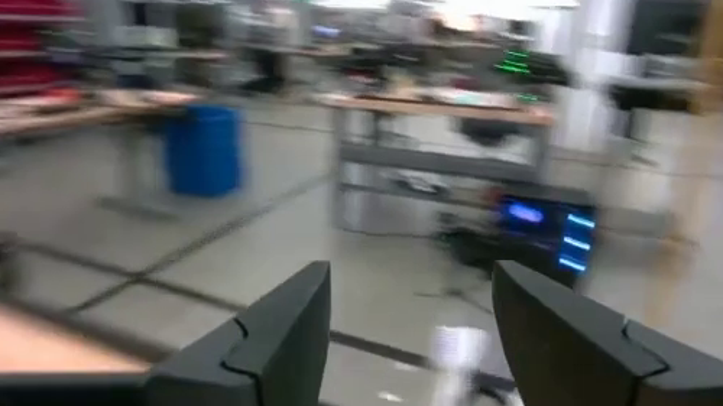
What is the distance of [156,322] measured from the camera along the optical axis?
2.017 metres

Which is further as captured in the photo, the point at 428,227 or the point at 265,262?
the point at 428,227

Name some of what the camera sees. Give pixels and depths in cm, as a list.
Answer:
- blue barrel (203, 149): 323.8 cm

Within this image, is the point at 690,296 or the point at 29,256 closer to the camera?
the point at 690,296

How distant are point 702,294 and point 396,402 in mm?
1698

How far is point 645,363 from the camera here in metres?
0.059

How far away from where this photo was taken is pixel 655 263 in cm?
254.2

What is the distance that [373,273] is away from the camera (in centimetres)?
242.7

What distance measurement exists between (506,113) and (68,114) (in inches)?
88.20

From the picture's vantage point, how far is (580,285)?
2318 millimetres

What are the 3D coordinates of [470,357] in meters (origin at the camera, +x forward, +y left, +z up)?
(0.380, -0.090, -0.127)

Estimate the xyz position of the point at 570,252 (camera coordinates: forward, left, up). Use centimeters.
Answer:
(226.0, -102.5, -24.1)

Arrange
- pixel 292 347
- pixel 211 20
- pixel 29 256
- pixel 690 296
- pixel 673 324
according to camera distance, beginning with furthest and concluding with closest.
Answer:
1. pixel 211 20
2. pixel 29 256
3. pixel 690 296
4. pixel 673 324
5. pixel 292 347

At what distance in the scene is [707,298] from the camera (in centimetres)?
221.6

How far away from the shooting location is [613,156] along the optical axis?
3.413 meters

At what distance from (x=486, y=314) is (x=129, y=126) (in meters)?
2.463

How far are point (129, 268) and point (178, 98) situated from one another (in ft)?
3.971

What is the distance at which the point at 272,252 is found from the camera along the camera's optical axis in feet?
8.717
